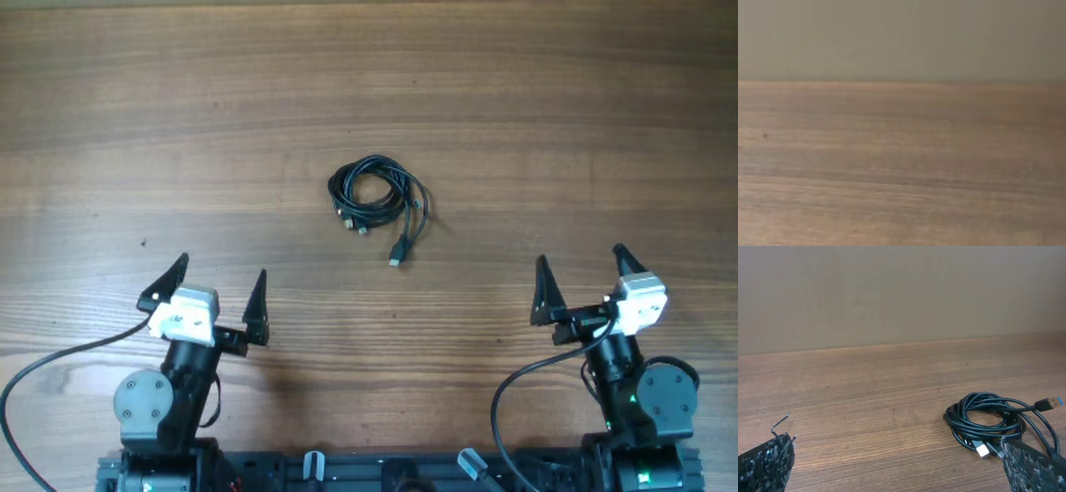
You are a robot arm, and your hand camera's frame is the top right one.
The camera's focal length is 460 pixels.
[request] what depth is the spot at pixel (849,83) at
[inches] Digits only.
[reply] 24.6
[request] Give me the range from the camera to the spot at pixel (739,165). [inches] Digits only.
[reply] 17.9
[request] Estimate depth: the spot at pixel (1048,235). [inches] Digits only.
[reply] 14.6
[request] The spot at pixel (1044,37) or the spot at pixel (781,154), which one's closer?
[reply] spot at pixel (781,154)
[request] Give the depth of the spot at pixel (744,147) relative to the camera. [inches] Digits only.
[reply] 19.2
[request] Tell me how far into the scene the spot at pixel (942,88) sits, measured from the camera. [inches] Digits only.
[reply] 24.0
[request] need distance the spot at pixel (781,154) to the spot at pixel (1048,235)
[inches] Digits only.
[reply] 10.4
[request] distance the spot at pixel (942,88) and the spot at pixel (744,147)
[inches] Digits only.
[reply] 10.4
